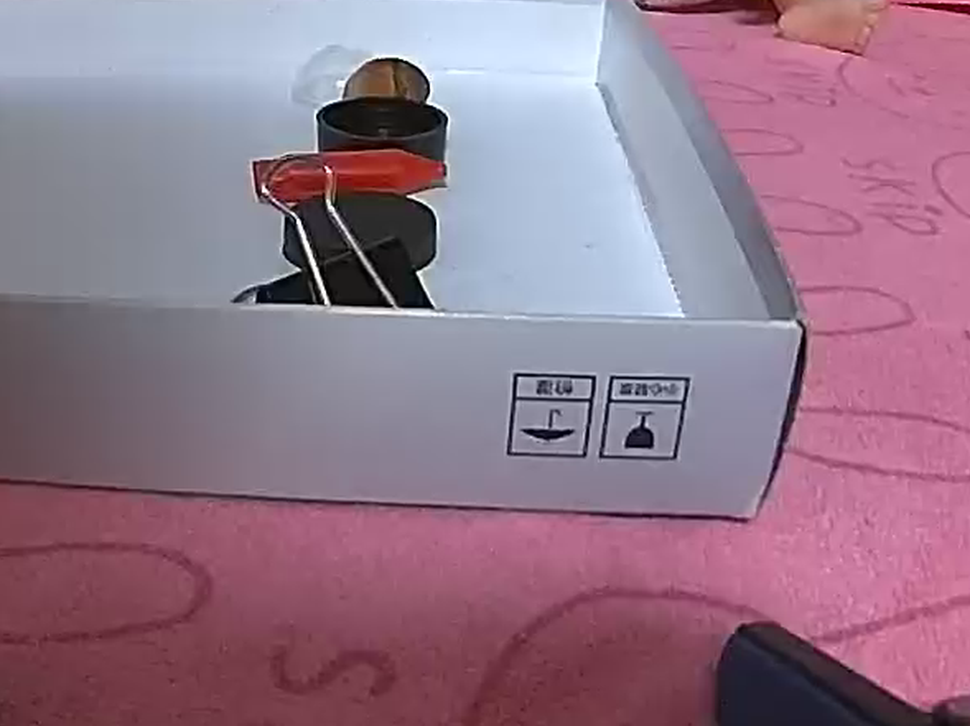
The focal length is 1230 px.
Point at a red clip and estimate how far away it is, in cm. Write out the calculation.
Pixel: (384, 170)
Edges: (255, 183), (443, 165)
Size in the image = √((443 - 255)² + (183 - 165)²) = 189 px
Actual size ≈ 4.6 cm
Depth = focal length · actual size / size in the image = 1230 · 4.6 / 189 = 29.9 cm
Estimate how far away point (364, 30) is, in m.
0.38
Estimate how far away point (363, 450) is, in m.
0.19
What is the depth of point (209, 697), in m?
0.16
